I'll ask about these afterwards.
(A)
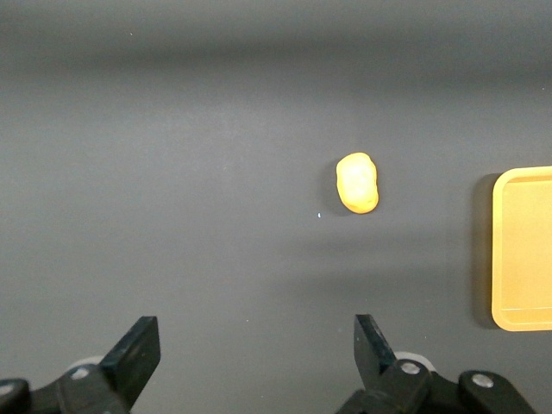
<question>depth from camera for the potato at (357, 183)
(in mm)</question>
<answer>500</answer>
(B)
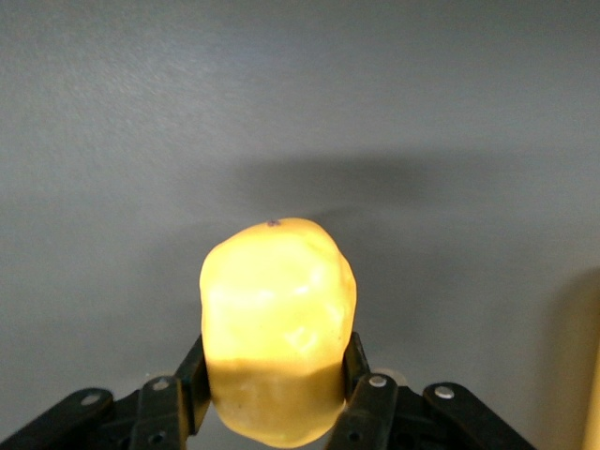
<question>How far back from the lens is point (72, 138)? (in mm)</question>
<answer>182</answer>
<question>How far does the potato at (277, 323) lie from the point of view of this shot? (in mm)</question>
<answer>119</answer>
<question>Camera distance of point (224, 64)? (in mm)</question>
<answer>178</answer>
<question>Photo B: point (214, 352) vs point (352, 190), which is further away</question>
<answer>point (352, 190)</answer>
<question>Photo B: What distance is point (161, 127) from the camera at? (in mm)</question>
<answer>183</answer>
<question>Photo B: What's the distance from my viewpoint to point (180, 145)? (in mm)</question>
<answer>186</answer>
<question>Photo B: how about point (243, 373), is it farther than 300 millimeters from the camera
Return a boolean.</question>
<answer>false</answer>
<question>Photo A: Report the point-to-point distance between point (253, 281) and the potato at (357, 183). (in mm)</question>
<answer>239</answer>
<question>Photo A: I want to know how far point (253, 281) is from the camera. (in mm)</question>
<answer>570</answer>
